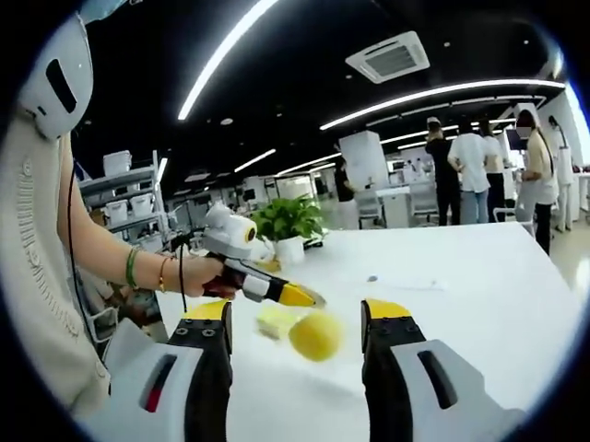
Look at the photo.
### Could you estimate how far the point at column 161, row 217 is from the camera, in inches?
75.6 in

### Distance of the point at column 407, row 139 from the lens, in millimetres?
5007 mm

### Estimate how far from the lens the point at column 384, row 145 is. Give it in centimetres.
567.6 cm

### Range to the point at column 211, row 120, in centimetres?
300.7 cm

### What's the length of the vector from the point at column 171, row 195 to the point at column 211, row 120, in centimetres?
332.7 cm

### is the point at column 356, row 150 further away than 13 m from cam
No

